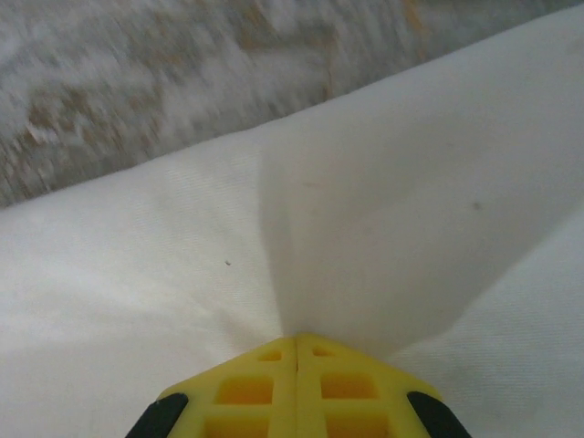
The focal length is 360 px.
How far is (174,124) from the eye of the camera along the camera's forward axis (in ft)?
0.320

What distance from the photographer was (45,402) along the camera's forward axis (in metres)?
0.127

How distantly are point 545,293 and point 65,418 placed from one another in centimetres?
15.5

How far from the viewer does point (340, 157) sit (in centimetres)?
8.6

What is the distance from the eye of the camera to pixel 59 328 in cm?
11.6

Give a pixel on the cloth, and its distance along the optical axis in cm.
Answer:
(384,246), 8.7 cm

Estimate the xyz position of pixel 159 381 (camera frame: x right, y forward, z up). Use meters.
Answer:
(-0.043, 0.113, -0.052)

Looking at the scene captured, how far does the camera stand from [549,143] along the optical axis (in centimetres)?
7.4

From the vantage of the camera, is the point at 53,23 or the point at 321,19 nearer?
the point at 321,19

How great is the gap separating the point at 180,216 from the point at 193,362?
4.5 cm

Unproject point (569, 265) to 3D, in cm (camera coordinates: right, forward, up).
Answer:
(5.9, 7.6, -1.0)

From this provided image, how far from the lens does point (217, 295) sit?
0.100 meters

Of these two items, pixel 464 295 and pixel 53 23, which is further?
pixel 53 23

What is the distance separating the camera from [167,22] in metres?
0.094

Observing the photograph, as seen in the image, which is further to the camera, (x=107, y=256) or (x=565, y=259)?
(x=107, y=256)

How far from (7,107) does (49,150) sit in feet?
0.069

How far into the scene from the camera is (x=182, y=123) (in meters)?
0.097

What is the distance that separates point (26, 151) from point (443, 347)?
0.447 ft
